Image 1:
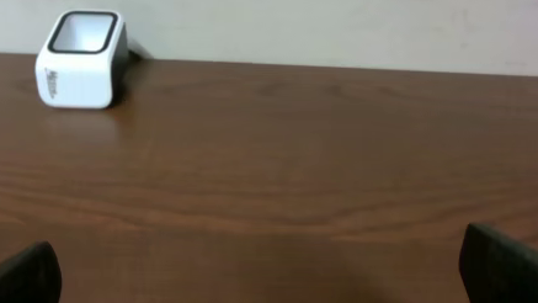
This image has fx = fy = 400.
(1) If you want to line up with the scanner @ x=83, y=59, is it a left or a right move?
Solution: left
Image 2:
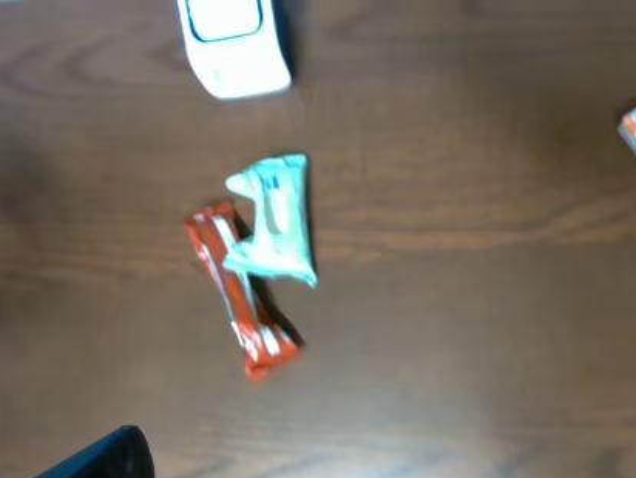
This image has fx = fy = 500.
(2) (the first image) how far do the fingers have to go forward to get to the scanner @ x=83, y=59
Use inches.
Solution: 14.6
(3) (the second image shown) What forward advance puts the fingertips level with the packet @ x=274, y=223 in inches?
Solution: 14.3
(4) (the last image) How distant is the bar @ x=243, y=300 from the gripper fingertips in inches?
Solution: 15.0
